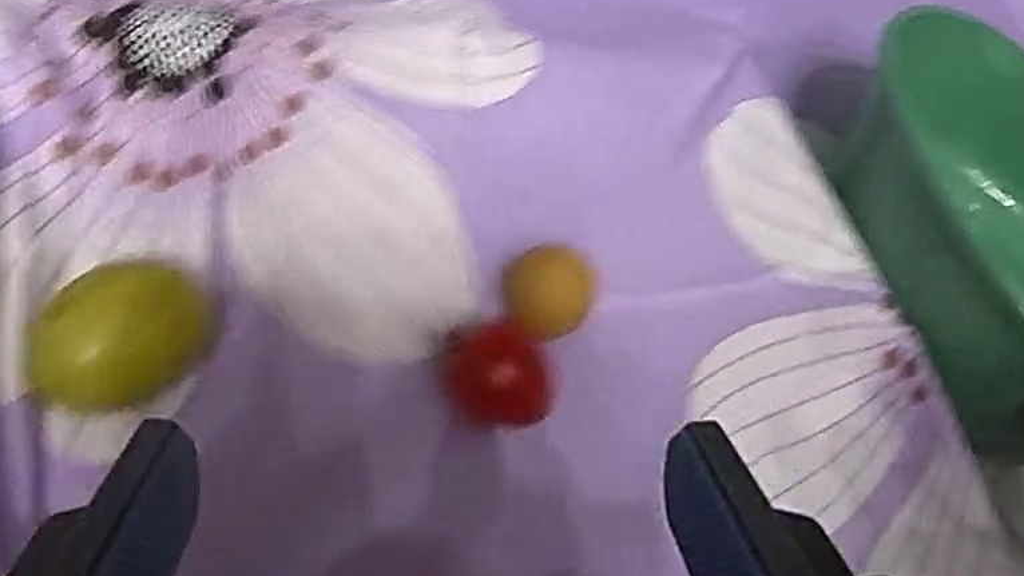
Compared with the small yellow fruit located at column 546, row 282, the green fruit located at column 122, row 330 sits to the left in the photo.
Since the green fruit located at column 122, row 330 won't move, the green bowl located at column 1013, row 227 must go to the left in the image to meet it.
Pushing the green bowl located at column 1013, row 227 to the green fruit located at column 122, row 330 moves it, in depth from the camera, closer
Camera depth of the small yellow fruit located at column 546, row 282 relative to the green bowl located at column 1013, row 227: closer.
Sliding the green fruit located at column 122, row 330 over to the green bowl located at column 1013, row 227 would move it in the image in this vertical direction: up.
